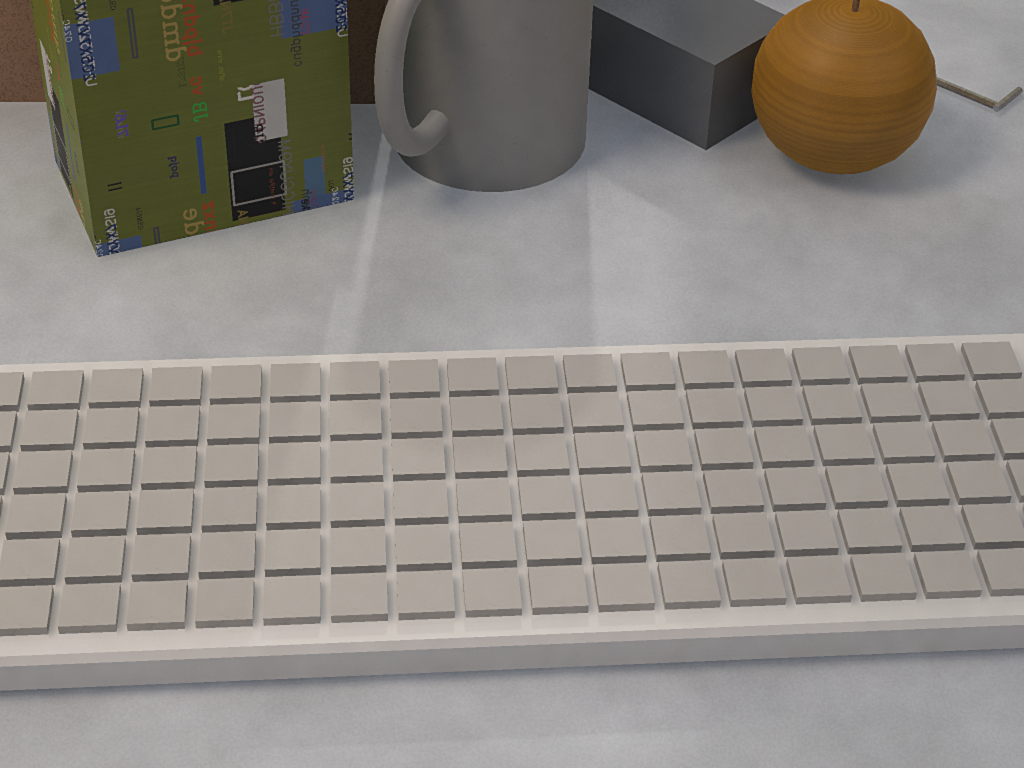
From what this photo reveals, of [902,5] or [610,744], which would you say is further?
[902,5]

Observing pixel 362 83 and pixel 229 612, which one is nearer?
pixel 229 612

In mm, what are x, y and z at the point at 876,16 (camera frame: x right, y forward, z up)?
(134, 722, 135)

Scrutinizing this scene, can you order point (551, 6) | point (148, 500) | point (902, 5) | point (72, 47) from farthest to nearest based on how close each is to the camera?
point (902, 5), point (551, 6), point (72, 47), point (148, 500)

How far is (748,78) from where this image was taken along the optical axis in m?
0.764

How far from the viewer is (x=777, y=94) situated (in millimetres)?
726

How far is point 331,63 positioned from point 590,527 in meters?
0.210

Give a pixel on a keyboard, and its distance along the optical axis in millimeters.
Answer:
[508,509], 588 millimeters

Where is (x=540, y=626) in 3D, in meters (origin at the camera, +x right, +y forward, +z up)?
(0.008, 0.557, -0.069)

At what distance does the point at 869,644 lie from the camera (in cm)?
56.5

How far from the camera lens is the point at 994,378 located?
0.642 m

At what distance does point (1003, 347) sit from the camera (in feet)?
2.136

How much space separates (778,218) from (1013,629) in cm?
21.8

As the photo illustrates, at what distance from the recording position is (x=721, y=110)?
0.760m

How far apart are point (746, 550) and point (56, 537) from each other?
0.203 meters

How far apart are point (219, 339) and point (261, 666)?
0.512 ft

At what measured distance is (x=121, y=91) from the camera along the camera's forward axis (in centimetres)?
66.7

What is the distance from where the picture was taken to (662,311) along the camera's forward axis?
2.261 ft
